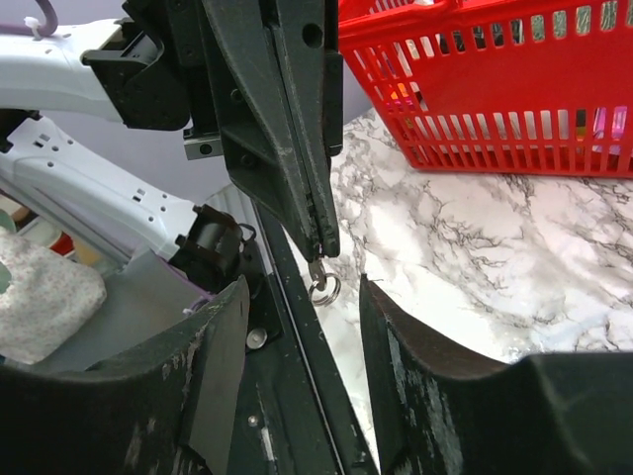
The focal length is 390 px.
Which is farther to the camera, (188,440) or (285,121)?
(285,121)

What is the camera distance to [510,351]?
1.188ft

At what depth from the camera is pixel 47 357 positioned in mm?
693

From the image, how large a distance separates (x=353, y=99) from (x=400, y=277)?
39.9 centimetres

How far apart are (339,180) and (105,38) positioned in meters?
0.411

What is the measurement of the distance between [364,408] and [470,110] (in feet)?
1.089

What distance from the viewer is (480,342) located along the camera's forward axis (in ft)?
1.246

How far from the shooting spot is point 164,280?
2.230ft

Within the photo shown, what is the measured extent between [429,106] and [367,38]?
106 mm

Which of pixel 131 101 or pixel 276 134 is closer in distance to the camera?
pixel 276 134

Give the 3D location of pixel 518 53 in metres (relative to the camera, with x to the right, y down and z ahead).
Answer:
(0.175, -0.163, 0.337)

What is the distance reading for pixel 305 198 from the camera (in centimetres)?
13.6

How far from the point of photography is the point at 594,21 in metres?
0.289

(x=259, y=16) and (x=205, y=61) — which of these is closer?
(x=259, y=16)

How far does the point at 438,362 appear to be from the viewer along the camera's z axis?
73mm

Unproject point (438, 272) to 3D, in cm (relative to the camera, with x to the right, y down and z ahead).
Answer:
(13.8, 3.8, 44.8)

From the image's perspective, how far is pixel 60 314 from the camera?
0.656m
